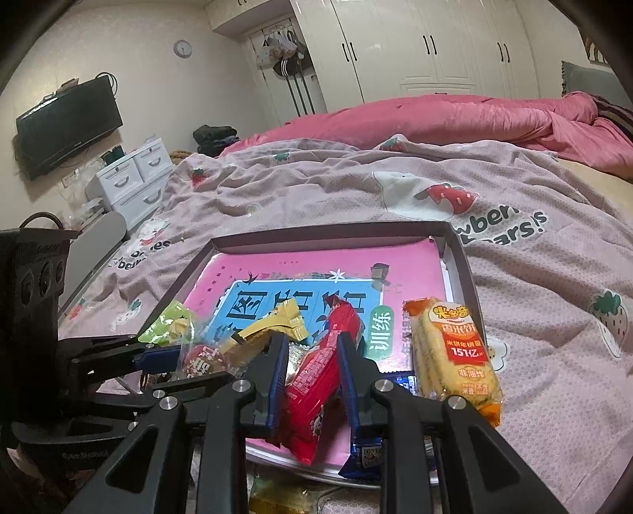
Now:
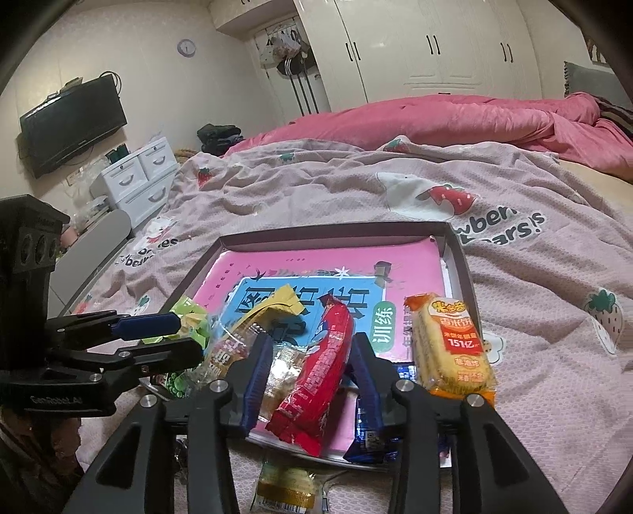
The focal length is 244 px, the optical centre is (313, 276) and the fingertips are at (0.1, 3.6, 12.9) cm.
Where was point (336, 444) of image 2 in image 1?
[331, 457]
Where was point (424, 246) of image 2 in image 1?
[423, 247]
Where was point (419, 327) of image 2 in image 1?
[419, 335]
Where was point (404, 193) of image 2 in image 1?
[401, 192]
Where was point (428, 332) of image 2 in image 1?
[429, 340]
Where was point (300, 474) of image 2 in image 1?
[292, 490]
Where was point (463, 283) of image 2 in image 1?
[465, 286]
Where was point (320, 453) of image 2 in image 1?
[315, 466]
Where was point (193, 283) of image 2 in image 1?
[184, 287]
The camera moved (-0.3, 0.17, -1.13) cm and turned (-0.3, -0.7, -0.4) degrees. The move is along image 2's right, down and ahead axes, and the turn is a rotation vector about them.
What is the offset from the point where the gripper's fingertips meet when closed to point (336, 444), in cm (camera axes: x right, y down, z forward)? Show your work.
Match in image 1: (331, 457)
Lens distortion: too large to triangulate
Depth by eye ≈ 12.9 cm
Right of the camera ≈ 1.5 cm
Down from the camera ≈ 10.8 cm
From the fingertips = (right, down, depth) - fingertips = (1.5, 10.8, 12.9) - (0.1, 3.6, 12.9) = (1.4, 7.2, 0.0) cm
Between the fingers? no
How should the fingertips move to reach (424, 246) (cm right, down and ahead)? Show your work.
Match in image 1: (423, 247)
Lens distortion: small
Corrected for the turn = (423, 247) rotated by (0.3, 0.7, 0.4) degrees = (427, 246)
Parallax in x = 427 - 424 = 3 px, too small to triangulate
Depth by eye ≈ 23.6 cm
Right of the camera ≈ 11.7 cm
Down from the camera ≈ -3.2 cm
From the fingertips = (right, down, depth) - fingertips = (11.7, -3.2, 23.6) - (0.1, 3.6, 12.9) = (11.6, -6.8, 10.7) cm
Between the fingers? no
